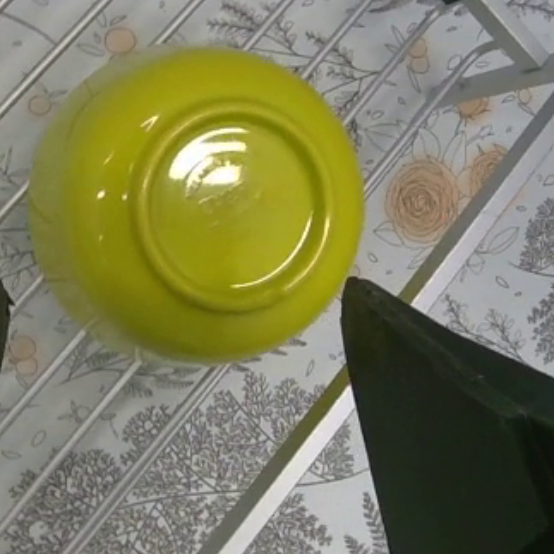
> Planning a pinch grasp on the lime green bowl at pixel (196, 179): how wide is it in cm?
~10.0 cm
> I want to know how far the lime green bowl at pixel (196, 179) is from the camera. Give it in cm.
~18.3 cm
